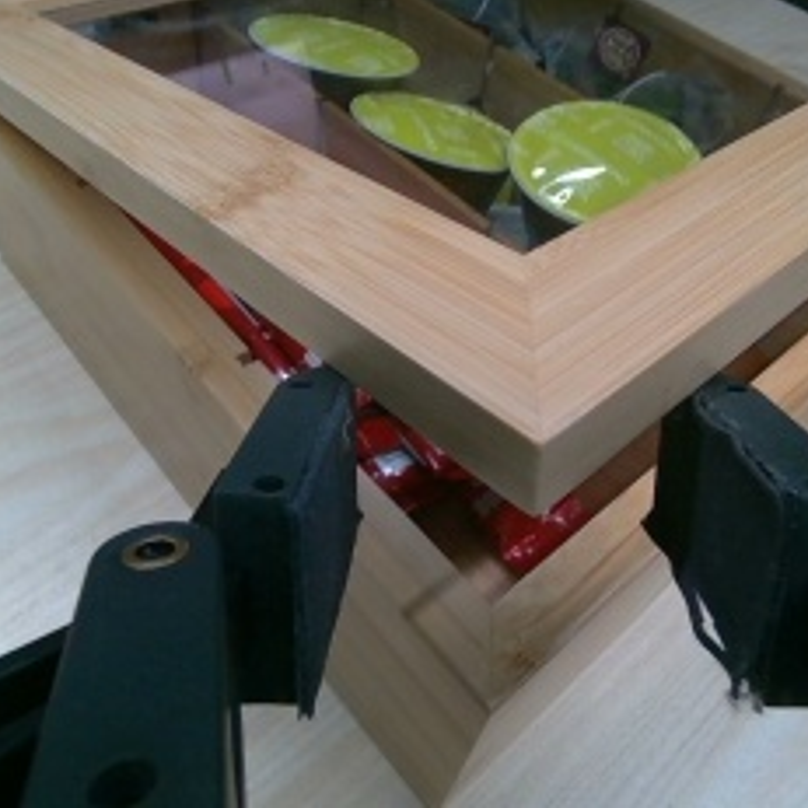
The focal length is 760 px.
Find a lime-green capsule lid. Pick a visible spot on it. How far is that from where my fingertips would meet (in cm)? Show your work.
Where the fingertips would meet: pixel (512, 438), depth ≈ 11.4 cm
Lime-green capsule lid: pixel (327, 47), depth ≈ 23.2 cm
Ahead = object depth - fingertip depth = 23.2 - 11.4 = 11.8 cm
Right of the fingertips ≈ -4.7 cm
Down from the fingertips ≈ -11.2 cm
Straight-line distance = √(ahead² + right² + down²) = √(11.8² + (-4.7)² + (-11.2)²) = 16.9 cm
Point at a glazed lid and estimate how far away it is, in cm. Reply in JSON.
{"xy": [592, 152], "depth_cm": 20.3}
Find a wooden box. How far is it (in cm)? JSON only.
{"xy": [533, 351], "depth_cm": 8.2}
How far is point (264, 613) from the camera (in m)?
0.073
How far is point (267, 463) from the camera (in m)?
0.076
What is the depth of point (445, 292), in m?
0.089
